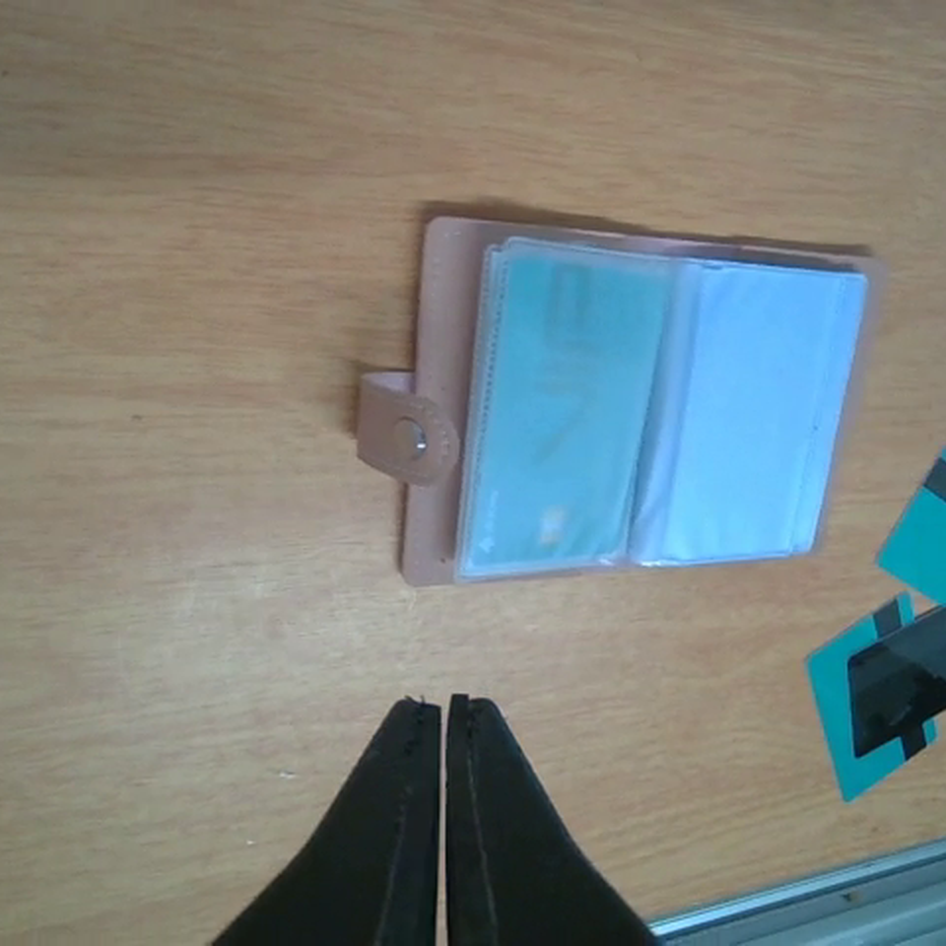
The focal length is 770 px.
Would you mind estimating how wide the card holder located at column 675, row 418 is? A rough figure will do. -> 0.10 m
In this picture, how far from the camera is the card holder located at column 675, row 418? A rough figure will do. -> 0.23 m
